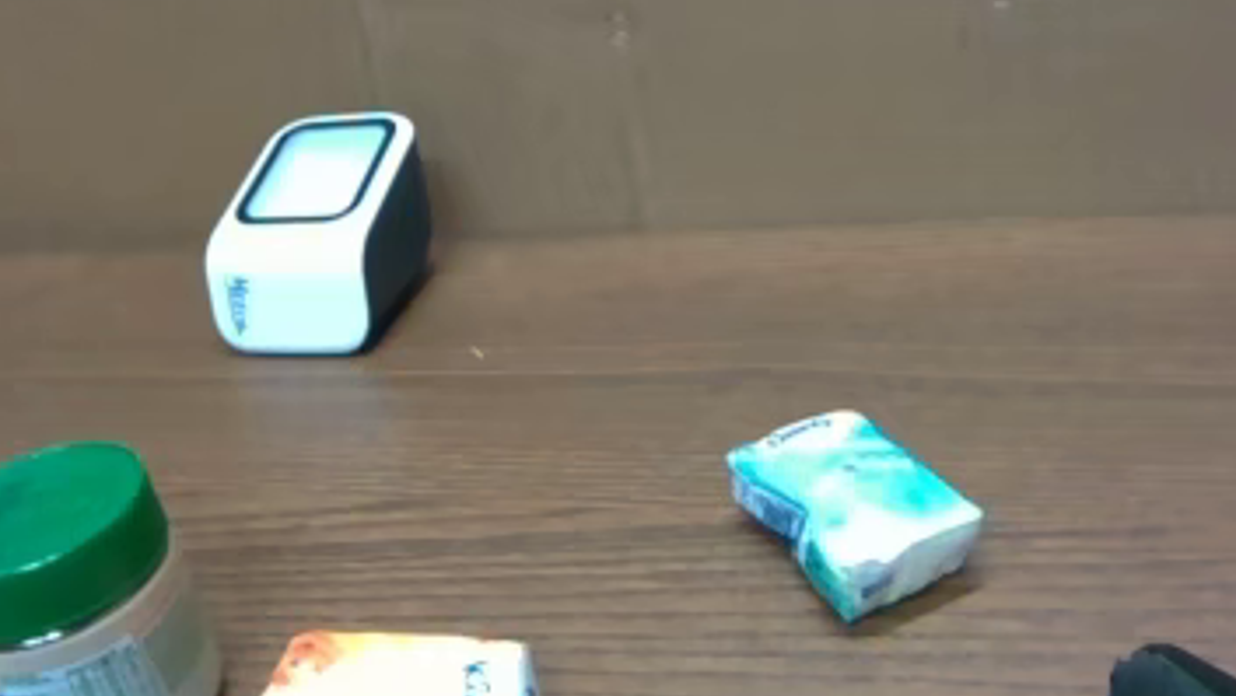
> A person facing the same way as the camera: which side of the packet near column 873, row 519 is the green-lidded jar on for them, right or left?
Left.
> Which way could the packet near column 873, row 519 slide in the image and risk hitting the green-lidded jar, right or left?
Left.
